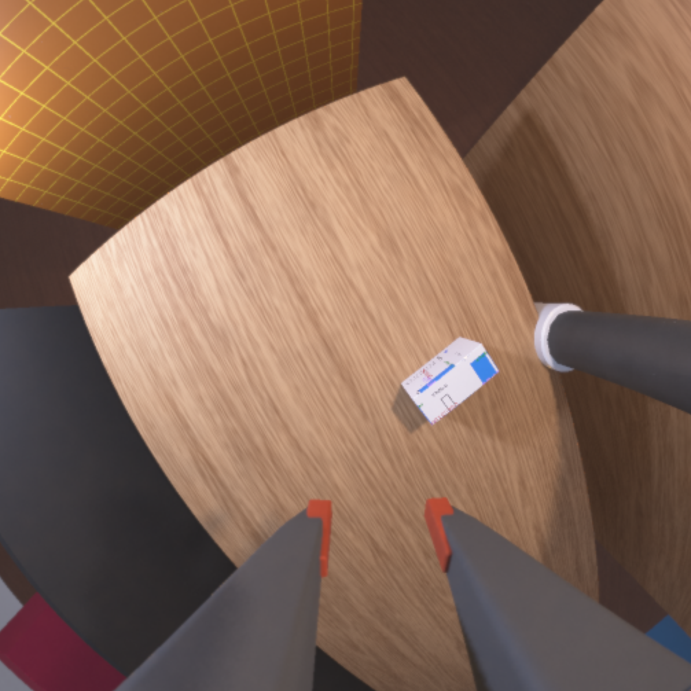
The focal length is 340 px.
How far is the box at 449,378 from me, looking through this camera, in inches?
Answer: approx. 13.0 in
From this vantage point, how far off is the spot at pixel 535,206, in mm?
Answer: approx. 752 mm
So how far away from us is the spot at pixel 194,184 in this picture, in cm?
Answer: approx. 37.1 cm
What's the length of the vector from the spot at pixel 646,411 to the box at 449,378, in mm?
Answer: approx. 746 mm
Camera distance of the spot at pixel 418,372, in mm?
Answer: approx. 390 mm
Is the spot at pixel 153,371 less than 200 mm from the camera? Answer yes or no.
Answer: no
